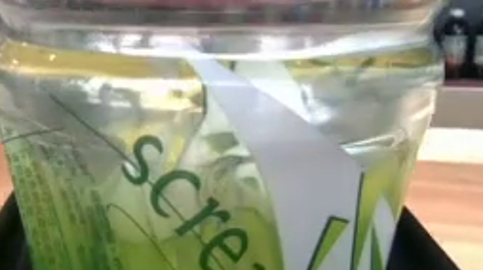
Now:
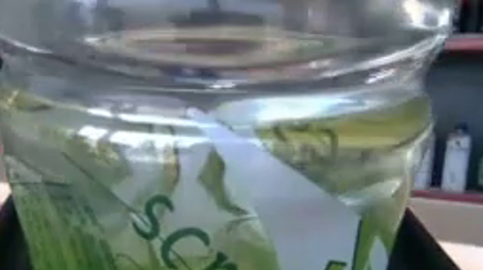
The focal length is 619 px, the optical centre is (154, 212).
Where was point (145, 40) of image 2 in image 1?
moved
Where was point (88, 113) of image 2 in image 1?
moved
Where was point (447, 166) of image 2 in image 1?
hidden
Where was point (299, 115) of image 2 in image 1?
moved
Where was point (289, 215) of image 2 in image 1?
moved
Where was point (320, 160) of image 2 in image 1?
moved
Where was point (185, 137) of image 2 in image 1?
moved
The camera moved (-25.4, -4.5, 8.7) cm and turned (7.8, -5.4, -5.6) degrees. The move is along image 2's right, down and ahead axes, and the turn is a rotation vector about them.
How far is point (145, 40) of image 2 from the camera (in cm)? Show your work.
Same point in image 1: it moved, so can't triangulate
Depth by eye ≈ 7.6 cm
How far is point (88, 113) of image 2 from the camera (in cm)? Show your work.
Same point in image 1: it moved, so can't triangulate
Depth by eye ≈ 7.8 cm
